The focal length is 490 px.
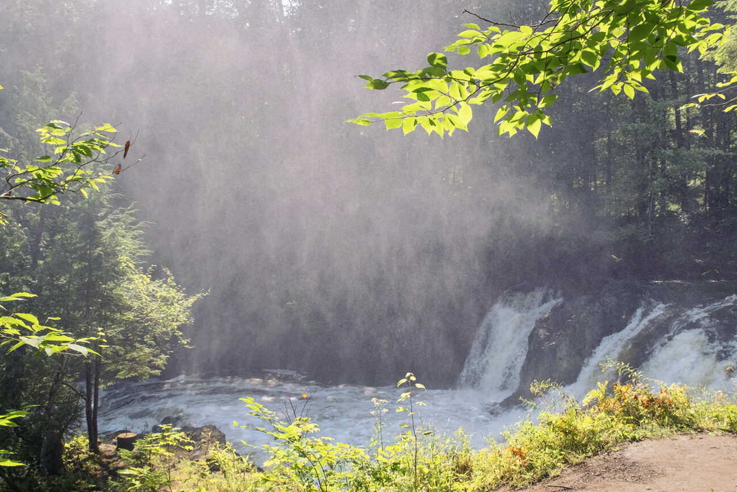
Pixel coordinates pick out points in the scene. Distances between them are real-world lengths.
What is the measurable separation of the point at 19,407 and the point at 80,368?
64.9 inches

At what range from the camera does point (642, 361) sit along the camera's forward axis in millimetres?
12117

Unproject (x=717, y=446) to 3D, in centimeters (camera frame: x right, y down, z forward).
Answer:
(417, 239, 527)

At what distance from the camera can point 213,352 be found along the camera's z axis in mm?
23304

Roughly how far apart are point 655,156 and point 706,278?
19.7 feet

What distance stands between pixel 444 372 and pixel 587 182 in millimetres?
11806

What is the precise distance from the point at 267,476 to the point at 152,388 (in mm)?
17984

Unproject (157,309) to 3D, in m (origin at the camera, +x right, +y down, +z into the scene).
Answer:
(-6.13, 1.94, 15.25)

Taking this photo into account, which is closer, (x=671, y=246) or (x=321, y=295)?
(x=671, y=246)

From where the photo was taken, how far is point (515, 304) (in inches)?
736

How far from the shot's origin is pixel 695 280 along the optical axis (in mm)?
15633

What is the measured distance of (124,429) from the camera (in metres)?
16.2

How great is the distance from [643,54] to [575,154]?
23.1 m

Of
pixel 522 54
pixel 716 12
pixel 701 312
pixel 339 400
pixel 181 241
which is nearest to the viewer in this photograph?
pixel 522 54

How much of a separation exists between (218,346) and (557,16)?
2371 centimetres

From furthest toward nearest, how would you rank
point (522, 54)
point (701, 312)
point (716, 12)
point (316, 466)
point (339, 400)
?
point (716, 12) → point (339, 400) → point (701, 312) → point (316, 466) → point (522, 54)

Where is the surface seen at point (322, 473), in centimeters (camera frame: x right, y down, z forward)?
(-36, 187, 397)

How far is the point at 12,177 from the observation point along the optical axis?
2748 mm

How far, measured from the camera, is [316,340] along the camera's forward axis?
929 inches

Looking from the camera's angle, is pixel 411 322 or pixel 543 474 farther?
pixel 411 322

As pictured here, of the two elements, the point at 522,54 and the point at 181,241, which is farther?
the point at 181,241

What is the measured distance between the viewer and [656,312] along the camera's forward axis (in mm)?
13491

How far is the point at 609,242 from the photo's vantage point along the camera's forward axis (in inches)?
775
